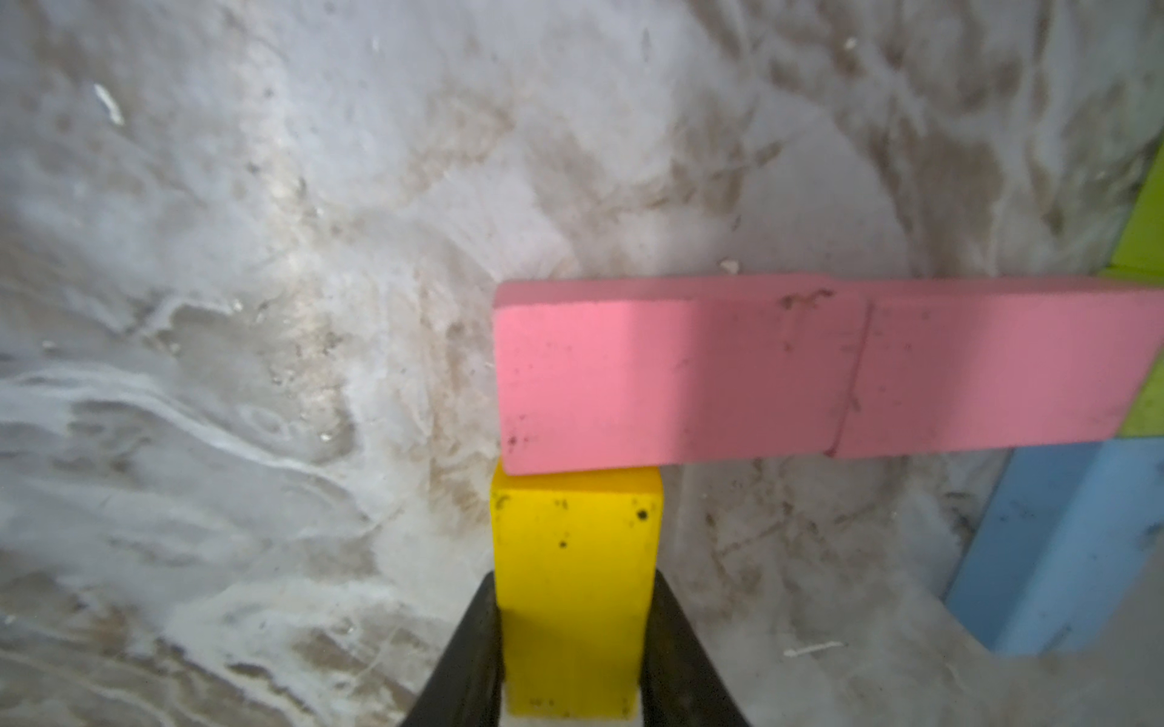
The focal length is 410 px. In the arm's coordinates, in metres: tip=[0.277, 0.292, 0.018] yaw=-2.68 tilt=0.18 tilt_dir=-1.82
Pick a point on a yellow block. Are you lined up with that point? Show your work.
Yellow block: pixel (576, 526)
Where the gripper would land: (576, 593)
Gap right in the image: about -0.001 m
Gap up in the image: about 0.029 m
Image right, in the arm's axes = (cos(yaw), sin(yaw)) = (cos(-2.68), sin(-2.68)) = (-0.895, -0.445)
Image up, in the arm's axes = (-sin(yaw), cos(yaw)) = (0.445, -0.895)
Move = gap right * image right + gap up * image up = -0.001 * (-0.895, -0.445) + 0.029 * (0.445, -0.895) = (0.014, -0.026) m
New position = tip + move = (0.277, 0.292) + (0.014, -0.026) = (0.291, 0.266) m
Distance to move = sqrt(0.014^2 + (-0.026)^2) = 0.030 m
Lined up (within 0.02 m)? 0.030 >= 0.02, so no
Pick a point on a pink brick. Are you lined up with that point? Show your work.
Pink brick: pixel (661, 369)
Where the gripper would land: (576, 593)
Gap right in the image: about 0.012 m
Gap up in the image: about 0.055 m
Image right, in the arm's axes = (cos(yaw), sin(yaw)) = (cos(-2.68), sin(-2.68)) = (-0.895, -0.445)
Image up, in the arm's axes = (-sin(yaw), cos(yaw)) = (0.445, -0.895)
Move = gap right * image right + gap up * image up = 0.012 * (-0.895, -0.445) + 0.055 * (0.445, -0.895) = (0.014, -0.055) m
New position = tip + move = (0.277, 0.292) + (0.014, -0.055) = (0.291, 0.237) m
Distance to move = sqrt(0.014^2 + (-0.055)^2) = 0.057 m
Lined up (within 0.02 m)? 0.057 >= 0.02, so no
